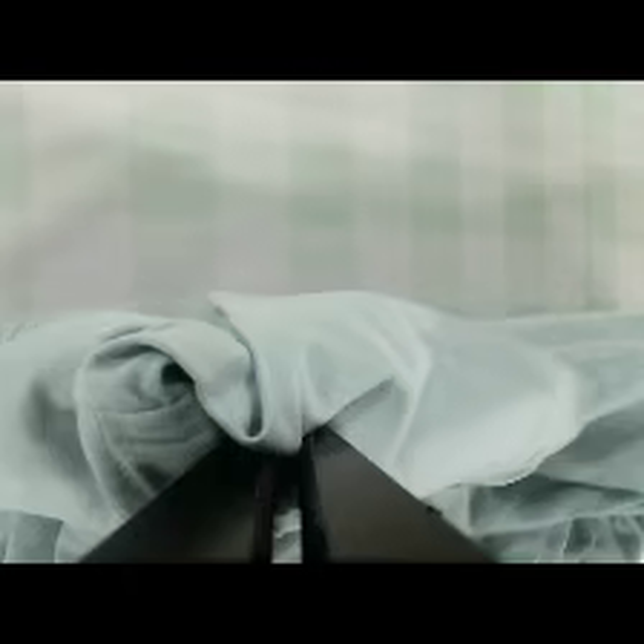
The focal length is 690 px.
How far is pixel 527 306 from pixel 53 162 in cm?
28.0

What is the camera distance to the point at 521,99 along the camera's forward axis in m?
0.411

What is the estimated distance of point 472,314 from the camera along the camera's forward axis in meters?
0.388

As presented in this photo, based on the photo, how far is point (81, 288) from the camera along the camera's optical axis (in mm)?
268

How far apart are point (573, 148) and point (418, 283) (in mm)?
161

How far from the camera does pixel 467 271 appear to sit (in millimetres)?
387

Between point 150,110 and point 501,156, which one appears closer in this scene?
point 150,110

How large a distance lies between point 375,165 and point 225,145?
85 millimetres

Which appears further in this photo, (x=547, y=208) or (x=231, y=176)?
(x=547, y=208)

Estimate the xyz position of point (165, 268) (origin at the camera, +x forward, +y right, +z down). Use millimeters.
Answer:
(287, -56, -27)

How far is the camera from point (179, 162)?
0.953ft

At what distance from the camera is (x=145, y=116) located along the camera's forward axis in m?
0.282

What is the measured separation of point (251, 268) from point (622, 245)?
0.290 m

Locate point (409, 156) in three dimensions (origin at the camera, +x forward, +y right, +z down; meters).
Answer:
(0.363, 0.057, -0.093)

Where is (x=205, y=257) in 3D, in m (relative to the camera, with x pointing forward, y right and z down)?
(0.298, -0.041, -0.033)

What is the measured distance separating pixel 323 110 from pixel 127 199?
110 millimetres

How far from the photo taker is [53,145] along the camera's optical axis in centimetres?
26.2

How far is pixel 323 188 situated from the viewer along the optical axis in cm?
33.2

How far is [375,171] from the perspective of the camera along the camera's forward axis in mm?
350

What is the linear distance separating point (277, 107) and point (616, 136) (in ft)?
0.883

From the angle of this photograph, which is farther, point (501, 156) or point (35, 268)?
point (501, 156)
